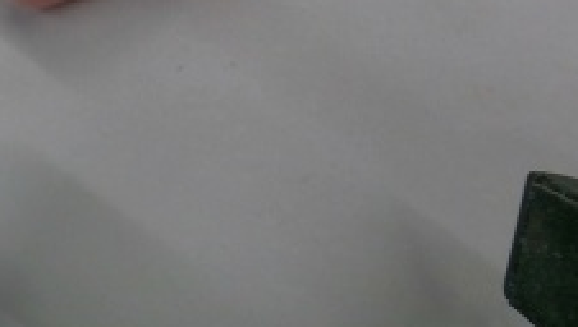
What is the true 3D distance from the point at x=497, y=95 to the point at x=272, y=88?
4.8 centimeters
How far is the point at x=95, y=14 to the point at x=75, y=11?
0.4 centimeters
What is the depth value of the point at x=103, y=95?
10.6 centimeters
